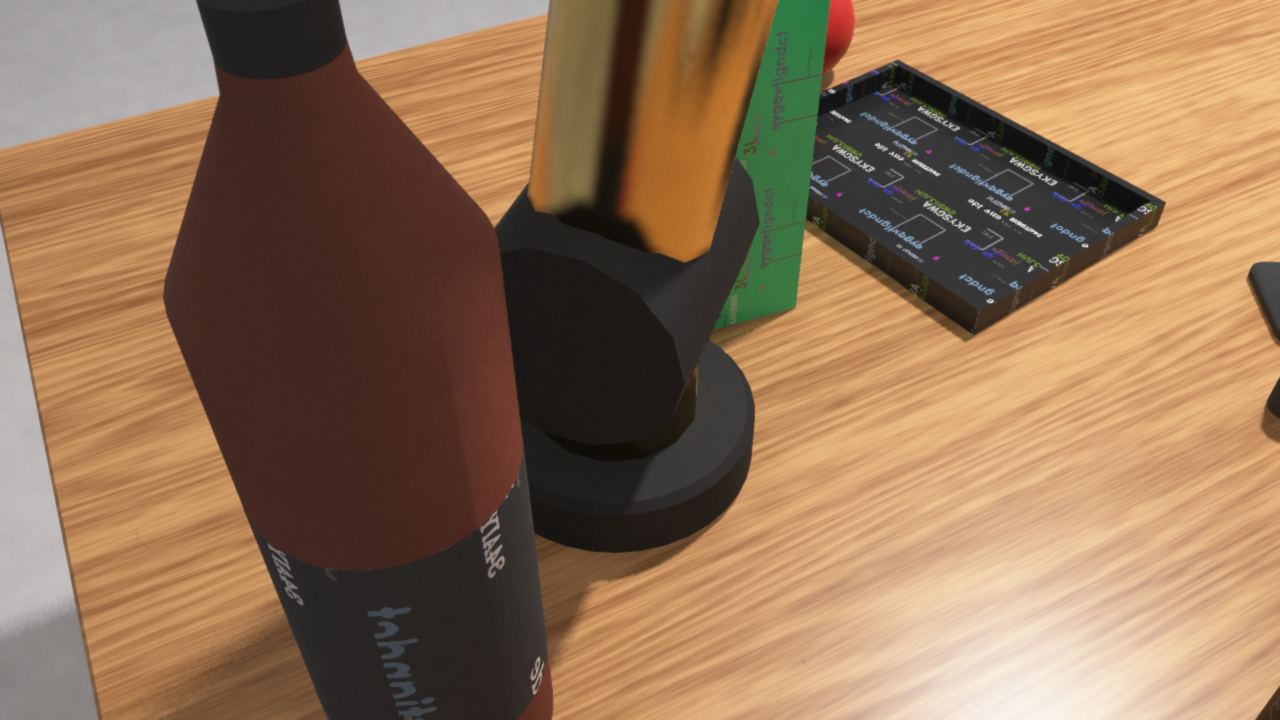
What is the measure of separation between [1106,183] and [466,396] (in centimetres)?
54.3

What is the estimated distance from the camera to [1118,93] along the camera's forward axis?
809 mm

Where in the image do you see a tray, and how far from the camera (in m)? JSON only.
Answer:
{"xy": [961, 196], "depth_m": 0.713}

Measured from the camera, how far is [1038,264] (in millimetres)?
661

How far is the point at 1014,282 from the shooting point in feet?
2.054

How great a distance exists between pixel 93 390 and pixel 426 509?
0.369 metres

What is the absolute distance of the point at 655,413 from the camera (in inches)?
17.70

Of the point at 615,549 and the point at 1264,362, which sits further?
the point at 1264,362

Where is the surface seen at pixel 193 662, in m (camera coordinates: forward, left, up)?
(0.475, 0.190, -0.129)

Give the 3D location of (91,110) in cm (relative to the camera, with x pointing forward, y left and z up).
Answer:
(202.1, 99.3, 45.2)

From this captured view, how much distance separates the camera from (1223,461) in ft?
1.810

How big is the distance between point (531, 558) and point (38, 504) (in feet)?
3.929

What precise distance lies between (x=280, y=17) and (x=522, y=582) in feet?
0.668

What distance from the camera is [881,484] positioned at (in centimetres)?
54.3

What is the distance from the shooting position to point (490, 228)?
305mm

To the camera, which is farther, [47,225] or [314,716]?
[47,225]

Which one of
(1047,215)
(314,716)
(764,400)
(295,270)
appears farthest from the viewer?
(1047,215)

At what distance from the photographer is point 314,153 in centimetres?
25.5
